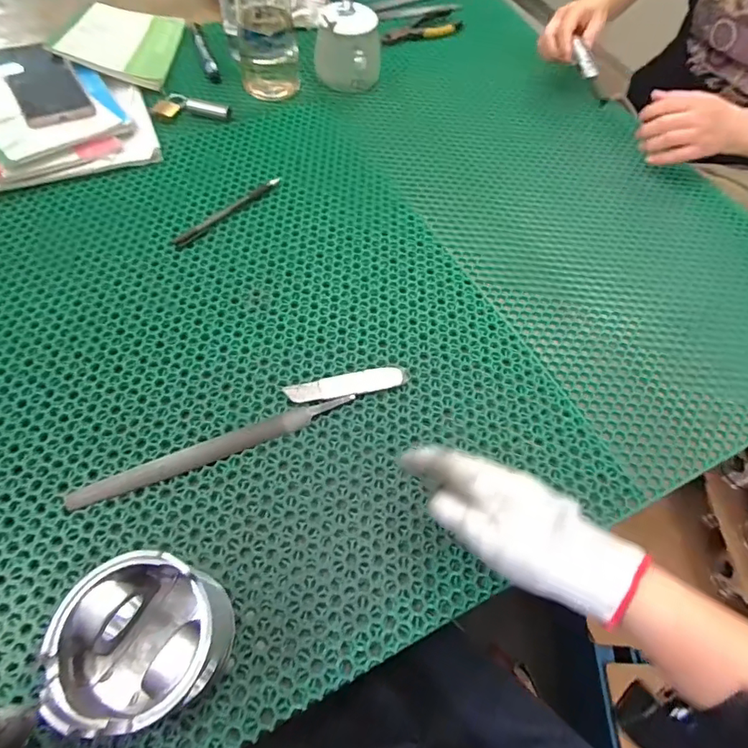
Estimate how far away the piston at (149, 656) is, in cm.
30.2
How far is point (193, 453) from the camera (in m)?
0.410
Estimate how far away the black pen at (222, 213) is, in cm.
56.3
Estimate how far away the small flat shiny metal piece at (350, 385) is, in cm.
44.9
